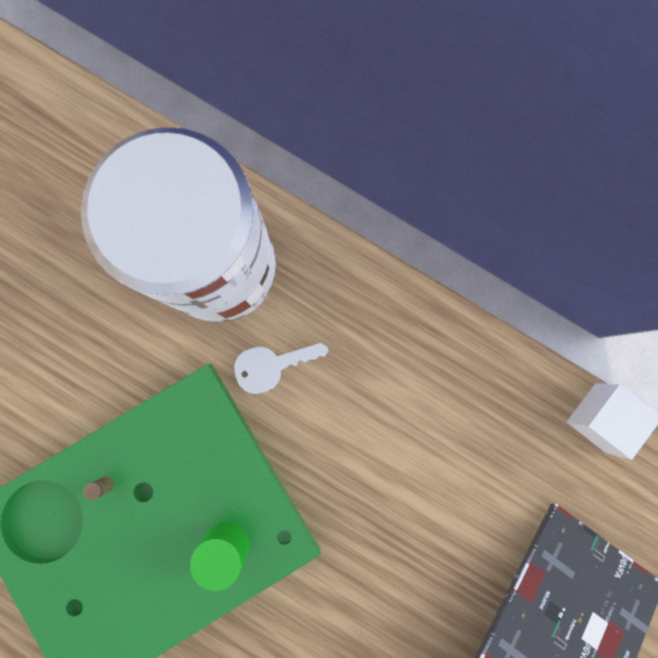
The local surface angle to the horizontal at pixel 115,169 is 0°.
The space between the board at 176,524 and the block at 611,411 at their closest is 15.9 centimetres.
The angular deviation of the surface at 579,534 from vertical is 72°.
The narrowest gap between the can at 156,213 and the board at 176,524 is 2.4 centimetres.
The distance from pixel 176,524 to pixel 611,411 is 24.1 centimetres.
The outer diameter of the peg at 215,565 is 2.5 centimetres.
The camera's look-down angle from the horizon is 85°.
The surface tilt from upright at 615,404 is 89°.
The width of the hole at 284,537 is 0.8 centimetres.
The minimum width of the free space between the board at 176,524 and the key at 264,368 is 0.8 centimetres.
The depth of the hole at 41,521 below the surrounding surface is 0.9 centimetres.
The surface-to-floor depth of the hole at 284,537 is 0.4 centimetres.
